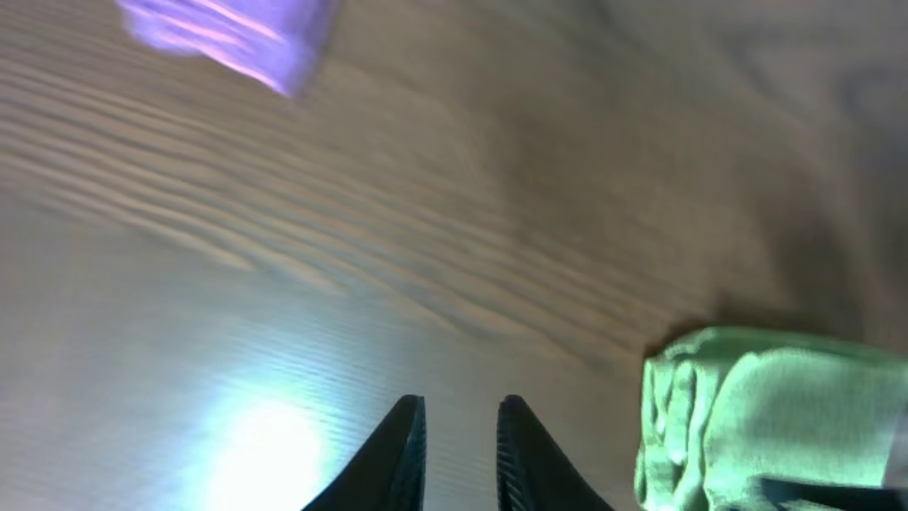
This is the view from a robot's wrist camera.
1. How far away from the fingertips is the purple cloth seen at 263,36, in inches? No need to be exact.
11 in
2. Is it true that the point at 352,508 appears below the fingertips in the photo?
yes
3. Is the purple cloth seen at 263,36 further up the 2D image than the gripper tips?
yes
